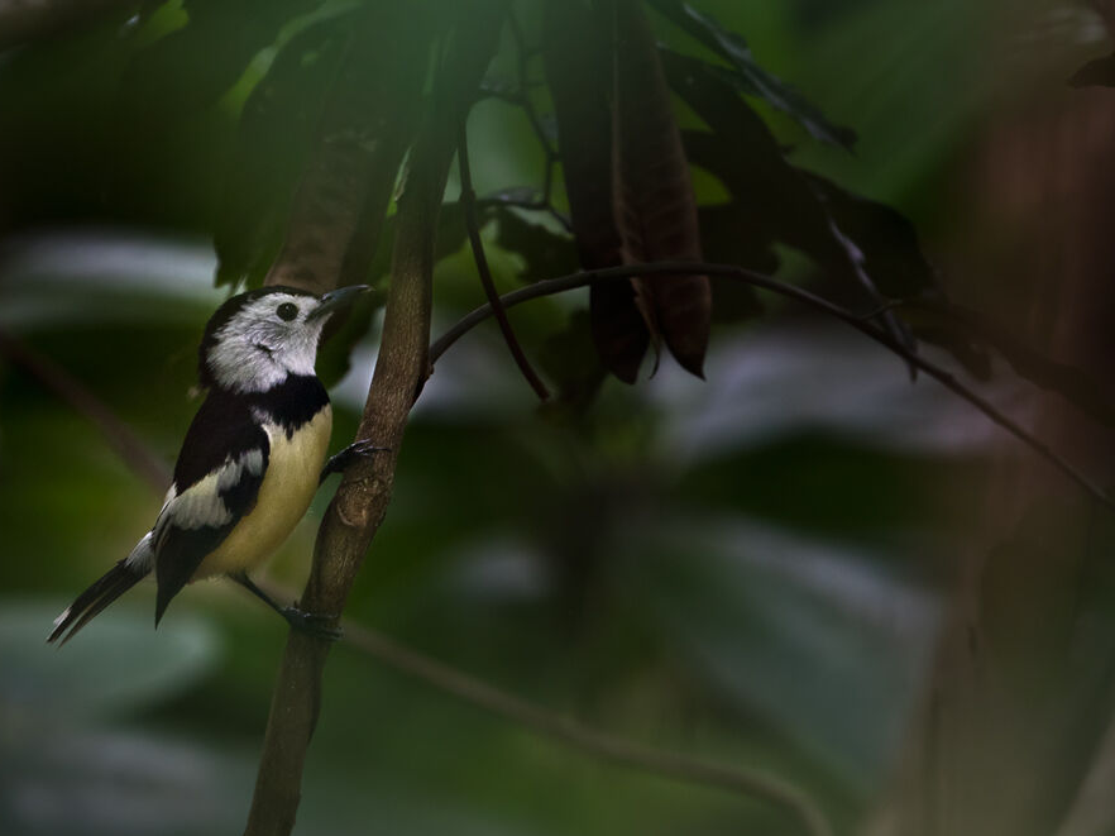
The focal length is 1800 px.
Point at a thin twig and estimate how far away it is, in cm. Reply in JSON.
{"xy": [484, 267], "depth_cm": 52.7}
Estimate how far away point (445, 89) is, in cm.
55.0
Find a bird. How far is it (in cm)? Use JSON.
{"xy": [240, 455], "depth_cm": 52.9}
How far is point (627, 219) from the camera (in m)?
0.572
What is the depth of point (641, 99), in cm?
58.1
